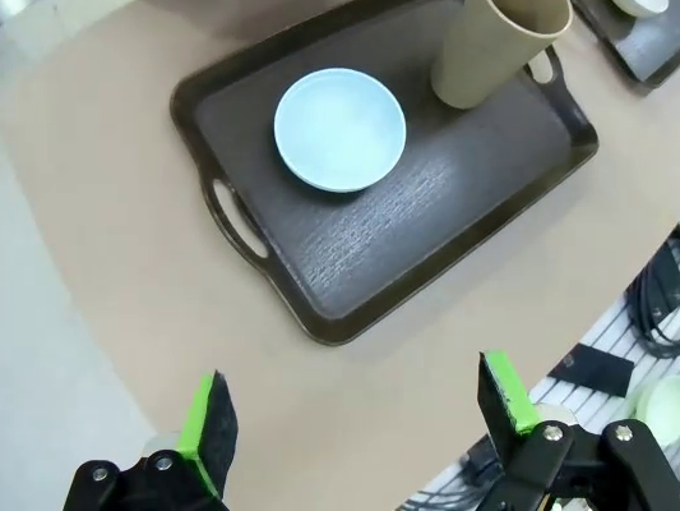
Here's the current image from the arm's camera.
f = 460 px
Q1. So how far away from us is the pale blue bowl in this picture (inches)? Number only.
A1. 16.4

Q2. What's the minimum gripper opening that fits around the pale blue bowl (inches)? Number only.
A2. 4.6

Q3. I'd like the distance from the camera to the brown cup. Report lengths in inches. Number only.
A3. 13.5

